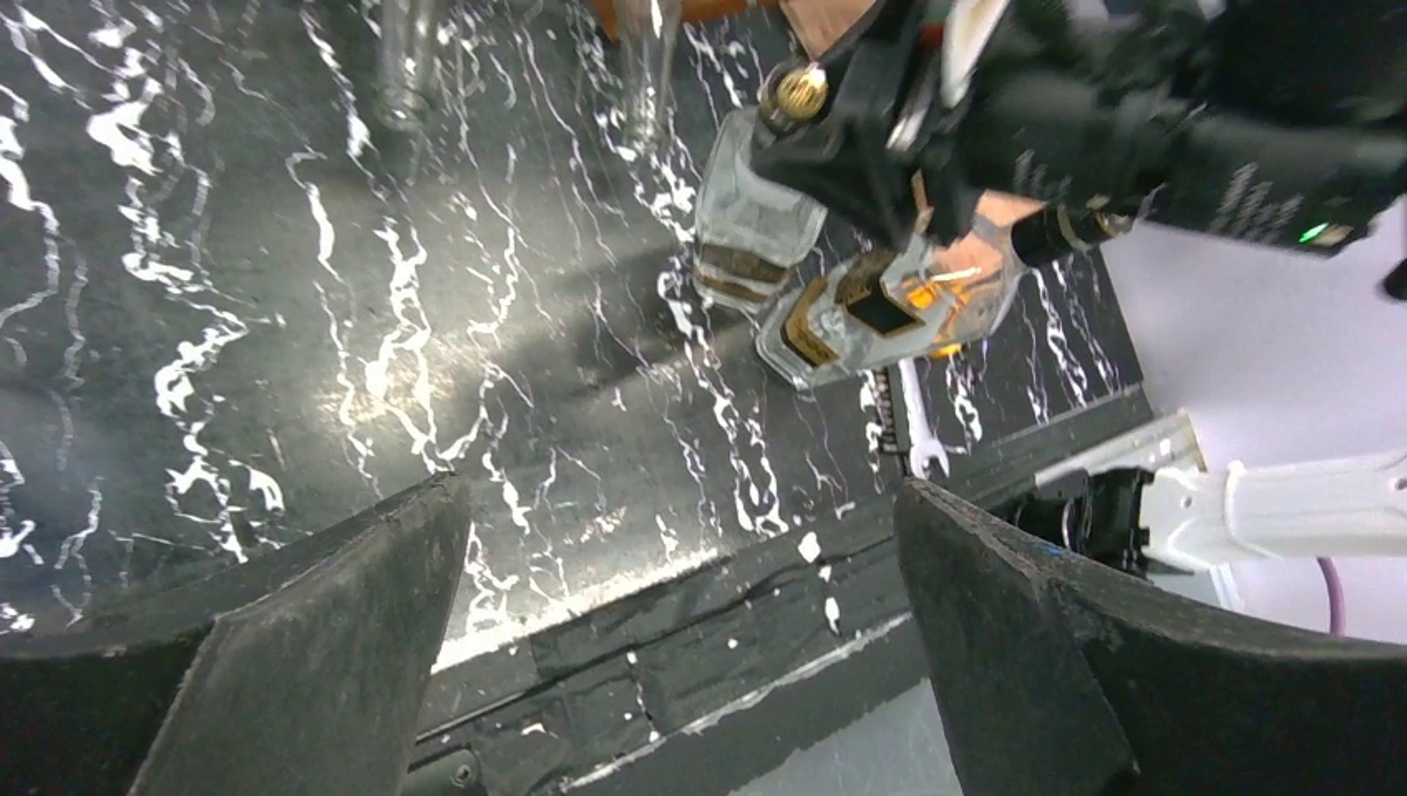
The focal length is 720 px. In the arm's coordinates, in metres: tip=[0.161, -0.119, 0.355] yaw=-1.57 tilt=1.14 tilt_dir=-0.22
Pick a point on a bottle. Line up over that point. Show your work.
Bottle: at (901, 305)
Going straight down, the gripper lands at: (446, 537)
Error right in the image: about 0.228 m
Error up in the image: about 0.134 m
Image right, in the arm's axes = (cos(yaw), sin(yaw)) = (cos(-1.57), sin(-1.57)) = (0.001, -1.000)
Image up, in the arm's axes = (-sin(yaw), cos(yaw)) = (1.000, 0.001)
Move = error right * image right + error up * image up = 0.228 * (0.001, -1.000) + 0.134 * (1.000, 0.001) = (0.134, -0.228) m
New position = tip + move = (0.161, -0.119) + (0.134, -0.228) = (0.295, -0.347) m
Distance to move = sqrt(0.134^2 + (-0.228)^2) = 0.264 m
Already lined up (within 0.02 m)? 0.264 >= 0.02, so no
